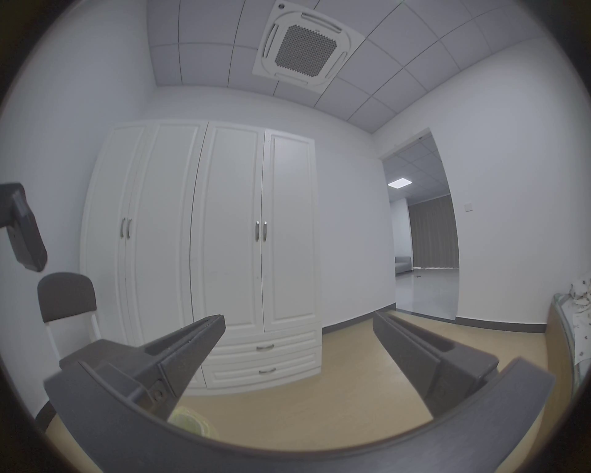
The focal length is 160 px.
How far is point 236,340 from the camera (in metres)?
0.79

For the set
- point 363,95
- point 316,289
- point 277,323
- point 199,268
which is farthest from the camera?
point 363,95

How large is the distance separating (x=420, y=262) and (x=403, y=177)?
325.1 cm

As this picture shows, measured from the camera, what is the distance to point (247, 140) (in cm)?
93.1

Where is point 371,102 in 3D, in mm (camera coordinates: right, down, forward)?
(1070, -1883, 1693)

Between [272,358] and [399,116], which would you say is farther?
[399,116]

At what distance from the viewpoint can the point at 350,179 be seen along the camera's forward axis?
195.6cm

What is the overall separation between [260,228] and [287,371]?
959 mm

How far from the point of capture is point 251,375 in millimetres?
782

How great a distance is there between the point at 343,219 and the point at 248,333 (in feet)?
4.94

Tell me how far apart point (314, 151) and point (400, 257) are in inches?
217.96

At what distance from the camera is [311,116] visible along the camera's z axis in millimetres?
1866

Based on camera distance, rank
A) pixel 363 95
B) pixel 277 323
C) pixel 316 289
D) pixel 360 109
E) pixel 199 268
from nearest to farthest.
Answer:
1. pixel 199 268
2. pixel 277 323
3. pixel 316 289
4. pixel 363 95
5. pixel 360 109

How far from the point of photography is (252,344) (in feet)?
2.68

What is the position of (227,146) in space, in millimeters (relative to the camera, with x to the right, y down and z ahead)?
(-431, -569, 877)

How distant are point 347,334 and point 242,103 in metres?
2.92

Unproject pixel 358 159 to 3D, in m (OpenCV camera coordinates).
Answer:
(0.911, -1.111, 2.080)

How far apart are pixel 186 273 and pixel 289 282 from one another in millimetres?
589

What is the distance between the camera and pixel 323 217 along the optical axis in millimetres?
1704

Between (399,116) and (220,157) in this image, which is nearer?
(220,157)

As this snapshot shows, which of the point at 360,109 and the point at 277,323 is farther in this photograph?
the point at 360,109

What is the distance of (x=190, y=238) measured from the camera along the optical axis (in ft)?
2.50

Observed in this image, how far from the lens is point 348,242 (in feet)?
5.95
